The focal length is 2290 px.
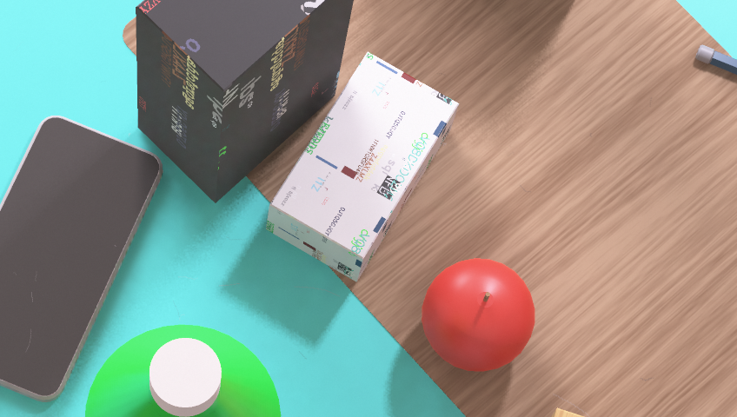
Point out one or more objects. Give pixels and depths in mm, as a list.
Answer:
- phone (64,247): 1285 mm

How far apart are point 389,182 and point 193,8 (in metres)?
0.17

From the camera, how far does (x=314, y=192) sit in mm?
1271

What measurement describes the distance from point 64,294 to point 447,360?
0.709 ft

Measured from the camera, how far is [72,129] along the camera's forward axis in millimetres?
1309

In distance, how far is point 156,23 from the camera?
3.803 ft

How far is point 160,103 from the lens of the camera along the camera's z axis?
125.1 centimetres

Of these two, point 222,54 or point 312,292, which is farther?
point 312,292

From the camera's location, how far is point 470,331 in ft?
4.07

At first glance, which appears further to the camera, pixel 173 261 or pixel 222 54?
pixel 173 261

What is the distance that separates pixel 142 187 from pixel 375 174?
0.440 feet

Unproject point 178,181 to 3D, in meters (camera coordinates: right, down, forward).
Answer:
(-0.109, -0.016, 1.313)

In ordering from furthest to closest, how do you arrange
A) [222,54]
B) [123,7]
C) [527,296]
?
1. [123,7]
2. [527,296]
3. [222,54]

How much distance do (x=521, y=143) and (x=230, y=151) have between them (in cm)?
18.7

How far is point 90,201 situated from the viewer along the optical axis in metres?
1.30

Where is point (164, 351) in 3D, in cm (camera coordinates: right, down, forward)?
(-8.5, 6.0, 95.8)

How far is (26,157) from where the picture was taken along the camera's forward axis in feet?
4.27

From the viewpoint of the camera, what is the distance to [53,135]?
130.7cm
